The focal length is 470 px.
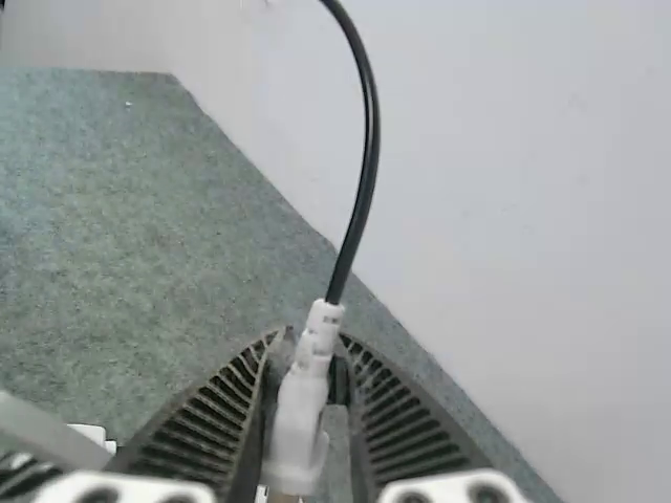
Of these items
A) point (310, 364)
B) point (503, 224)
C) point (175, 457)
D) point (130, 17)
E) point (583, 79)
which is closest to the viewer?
point (175, 457)

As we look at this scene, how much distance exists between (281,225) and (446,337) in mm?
227

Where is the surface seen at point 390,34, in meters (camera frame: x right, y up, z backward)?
(0.043, 0.208, -0.452)

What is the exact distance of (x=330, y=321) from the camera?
4.41 inches

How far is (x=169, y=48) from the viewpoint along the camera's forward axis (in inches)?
26.93

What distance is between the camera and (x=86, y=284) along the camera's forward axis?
0.405 meters

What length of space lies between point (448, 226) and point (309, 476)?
1.234ft

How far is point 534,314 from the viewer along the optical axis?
1.403 feet

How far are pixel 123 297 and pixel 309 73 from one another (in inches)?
12.03

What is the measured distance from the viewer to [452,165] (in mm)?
443

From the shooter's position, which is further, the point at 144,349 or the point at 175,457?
the point at 144,349

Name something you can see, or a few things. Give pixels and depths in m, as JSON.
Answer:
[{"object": "white two-prong plug", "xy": [302, 393], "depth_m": 0.109}]

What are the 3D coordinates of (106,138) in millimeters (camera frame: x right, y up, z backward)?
(-272, 129, -541)

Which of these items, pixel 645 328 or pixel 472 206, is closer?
pixel 645 328

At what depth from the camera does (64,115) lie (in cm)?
54.1

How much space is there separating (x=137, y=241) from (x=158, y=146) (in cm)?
16.2

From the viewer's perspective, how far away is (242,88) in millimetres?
606

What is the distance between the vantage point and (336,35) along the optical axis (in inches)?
19.44
